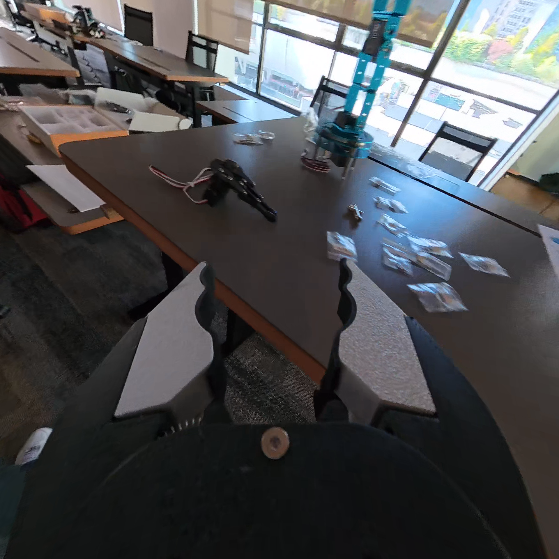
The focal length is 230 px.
Give the depth of the small metal cross wrench seen at (x=355, y=210) relative to the camera. Tell me briefly. -> The depth of the small metal cross wrench seen at (x=355, y=210) is 0.40 meters.
Give the depth of point (x=44, y=525) relative to the camera. Tell me briefly. -> The depth of point (x=44, y=525) is 0.04 meters.
Give the depth of point (x=319, y=431) relative to the camera. Tell me briefly. -> The depth of point (x=319, y=431) is 0.05 meters.
